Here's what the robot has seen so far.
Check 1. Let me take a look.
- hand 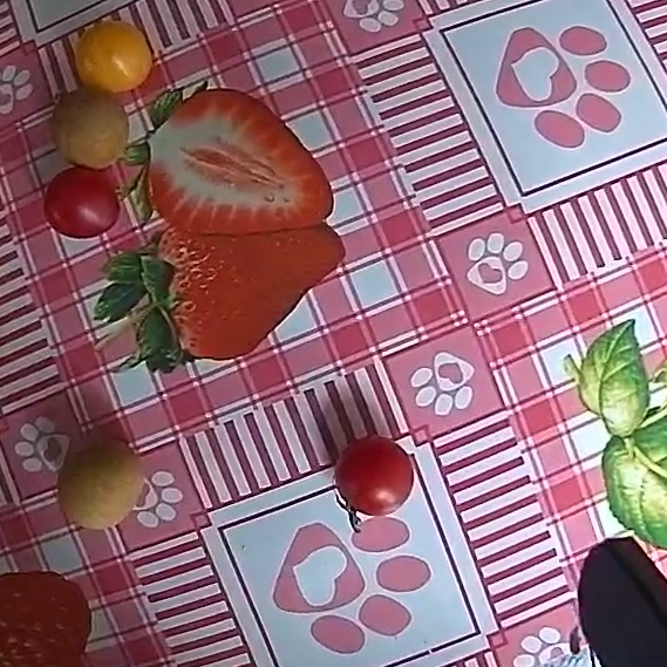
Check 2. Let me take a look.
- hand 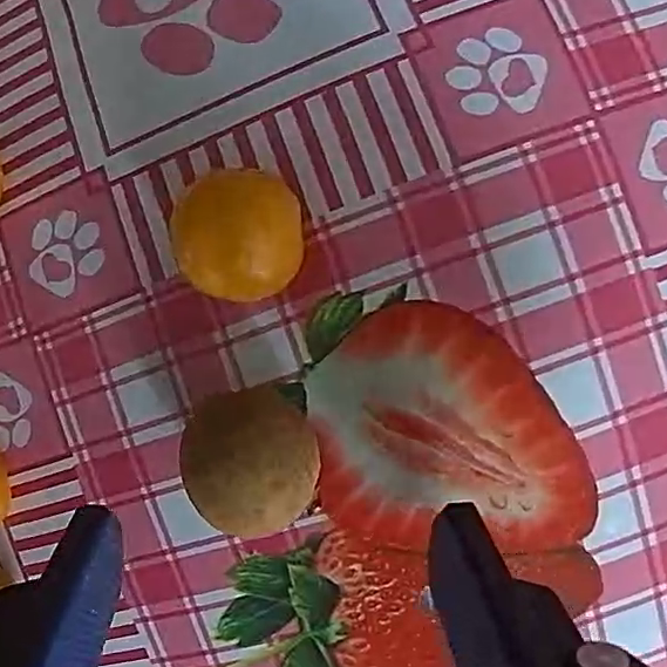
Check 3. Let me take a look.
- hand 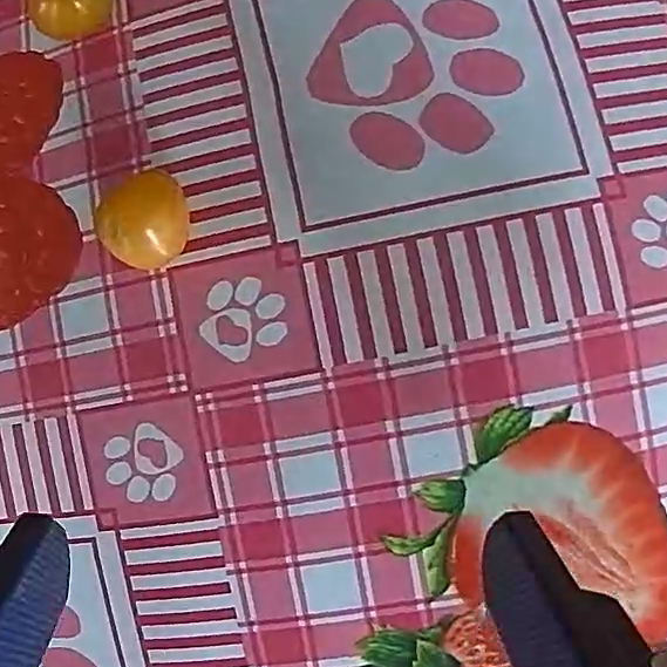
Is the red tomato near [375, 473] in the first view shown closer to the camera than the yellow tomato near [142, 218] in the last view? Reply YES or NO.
NO
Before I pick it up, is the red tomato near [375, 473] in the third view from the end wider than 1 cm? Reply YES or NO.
YES
